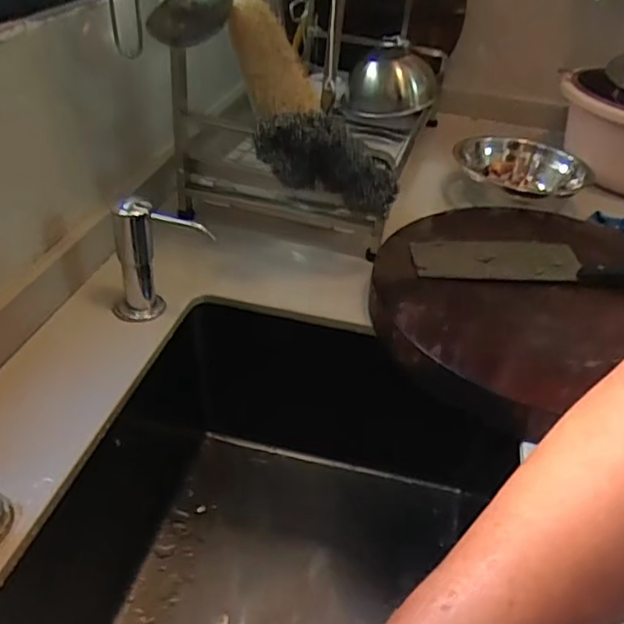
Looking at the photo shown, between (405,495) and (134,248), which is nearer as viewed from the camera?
(134,248)

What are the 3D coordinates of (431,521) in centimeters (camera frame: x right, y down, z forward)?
(13.9, 24.4, 68.5)

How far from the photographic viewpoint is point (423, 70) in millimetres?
1000

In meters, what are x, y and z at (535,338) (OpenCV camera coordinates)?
(0.211, 0.025, 0.555)

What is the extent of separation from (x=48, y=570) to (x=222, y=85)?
1.918 ft

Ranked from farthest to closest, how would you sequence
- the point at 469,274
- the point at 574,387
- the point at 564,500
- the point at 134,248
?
the point at 469,274
the point at 134,248
the point at 574,387
the point at 564,500

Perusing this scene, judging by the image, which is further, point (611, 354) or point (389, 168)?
point (389, 168)

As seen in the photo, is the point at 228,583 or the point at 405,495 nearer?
the point at 228,583

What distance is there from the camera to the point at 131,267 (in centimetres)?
58.2

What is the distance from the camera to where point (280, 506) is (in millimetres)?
700

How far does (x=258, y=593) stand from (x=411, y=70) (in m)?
0.80

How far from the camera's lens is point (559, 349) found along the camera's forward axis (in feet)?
1.79

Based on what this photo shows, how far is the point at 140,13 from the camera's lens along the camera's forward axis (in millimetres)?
545

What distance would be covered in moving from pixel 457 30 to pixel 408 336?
0.78 m

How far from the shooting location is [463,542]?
31.6 cm

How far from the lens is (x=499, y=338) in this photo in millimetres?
545

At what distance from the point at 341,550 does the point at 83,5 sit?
610 millimetres

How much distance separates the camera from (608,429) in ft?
0.97

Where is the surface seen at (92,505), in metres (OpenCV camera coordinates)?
(-0.243, 0.215, 0.659)

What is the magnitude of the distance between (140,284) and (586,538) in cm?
45.9

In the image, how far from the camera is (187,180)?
0.76 meters

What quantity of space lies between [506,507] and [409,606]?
7.1cm

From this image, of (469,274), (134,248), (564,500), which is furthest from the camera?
(469,274)
